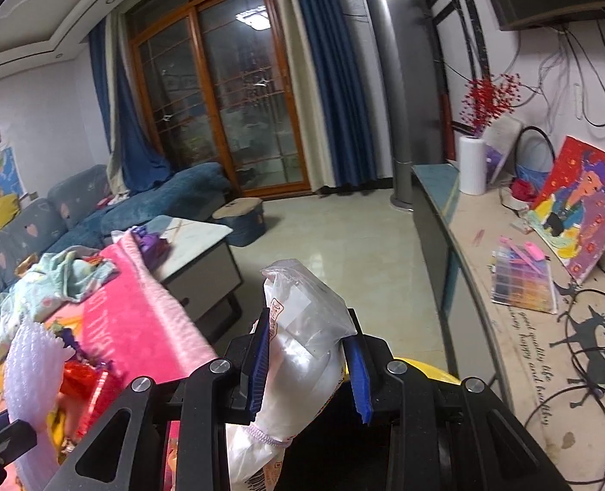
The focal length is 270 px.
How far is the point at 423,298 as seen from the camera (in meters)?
0.999

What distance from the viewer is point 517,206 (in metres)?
0.597

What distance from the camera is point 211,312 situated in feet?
3.288

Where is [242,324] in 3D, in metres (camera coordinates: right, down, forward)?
(-0.264, 0.344, 1.093)

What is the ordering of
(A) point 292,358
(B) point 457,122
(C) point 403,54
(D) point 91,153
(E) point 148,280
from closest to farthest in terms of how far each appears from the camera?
(A) point 292,358 < (E) point 148,280 < (C) point 403,54 < (B) point 457,122 < (D) point 91,153

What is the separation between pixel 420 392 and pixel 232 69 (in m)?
2.662

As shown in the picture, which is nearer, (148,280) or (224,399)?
(224,399)

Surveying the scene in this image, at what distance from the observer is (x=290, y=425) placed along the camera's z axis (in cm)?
9.9

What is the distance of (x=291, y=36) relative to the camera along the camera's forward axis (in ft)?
4.809

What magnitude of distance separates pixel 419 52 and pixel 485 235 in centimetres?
133.8

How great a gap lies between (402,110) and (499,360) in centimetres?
151.0

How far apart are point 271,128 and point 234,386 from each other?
2470 mm

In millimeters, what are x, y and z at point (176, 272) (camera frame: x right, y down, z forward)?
(-413, 88, 796)

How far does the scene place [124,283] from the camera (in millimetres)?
467

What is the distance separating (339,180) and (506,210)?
57.30 inches

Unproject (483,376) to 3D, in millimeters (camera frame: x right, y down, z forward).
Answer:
(340, 245, 363)

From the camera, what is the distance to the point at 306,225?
1797 millimetres

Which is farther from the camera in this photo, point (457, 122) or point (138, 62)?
point (138, 62)

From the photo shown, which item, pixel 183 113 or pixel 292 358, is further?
pixel 183 113

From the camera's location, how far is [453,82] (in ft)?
3.946

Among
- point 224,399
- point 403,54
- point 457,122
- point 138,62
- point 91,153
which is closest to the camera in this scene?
point 224,399

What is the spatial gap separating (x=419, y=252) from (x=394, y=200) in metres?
0.610

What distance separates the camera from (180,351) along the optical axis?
281mm
